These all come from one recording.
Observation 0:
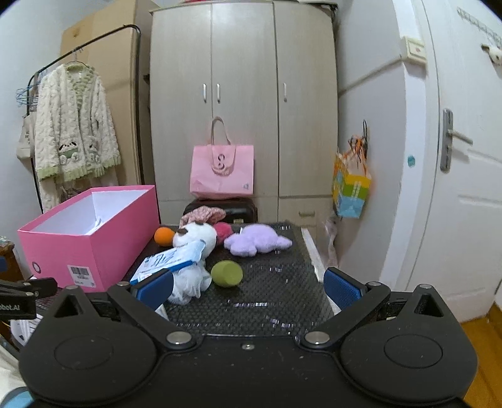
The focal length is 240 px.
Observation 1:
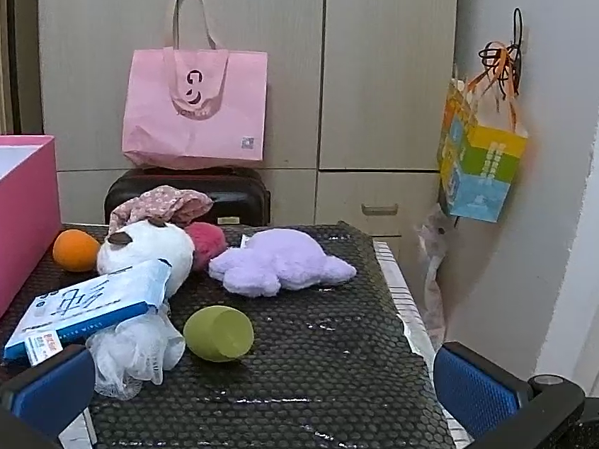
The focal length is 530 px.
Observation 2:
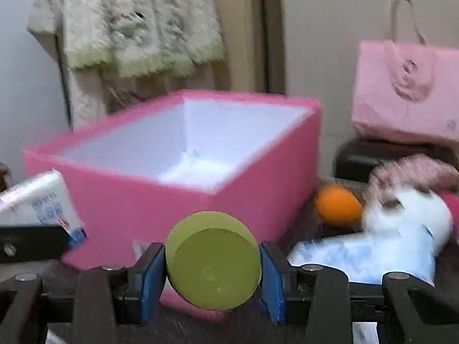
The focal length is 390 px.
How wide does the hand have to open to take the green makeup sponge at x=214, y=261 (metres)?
Something like 0.032m.
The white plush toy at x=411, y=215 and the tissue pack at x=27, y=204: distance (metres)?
Somewhere around 0.284m.
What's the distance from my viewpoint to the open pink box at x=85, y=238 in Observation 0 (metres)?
0.270m, roughly.
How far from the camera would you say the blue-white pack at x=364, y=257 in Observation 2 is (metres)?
The depth is 0.273m.
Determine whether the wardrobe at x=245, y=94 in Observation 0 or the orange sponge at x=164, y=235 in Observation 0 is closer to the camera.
The orange sponge is closer to the camera.
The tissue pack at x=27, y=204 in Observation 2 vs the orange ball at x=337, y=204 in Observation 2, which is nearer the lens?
That would be the tissue pack.
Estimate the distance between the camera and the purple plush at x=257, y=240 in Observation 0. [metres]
0.433m, roughly.
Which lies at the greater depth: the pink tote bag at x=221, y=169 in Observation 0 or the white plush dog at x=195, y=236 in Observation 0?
The more distant is the pink tote bag.
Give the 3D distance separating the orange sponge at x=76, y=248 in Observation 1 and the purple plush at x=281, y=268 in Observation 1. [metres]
Close to 0.191m.
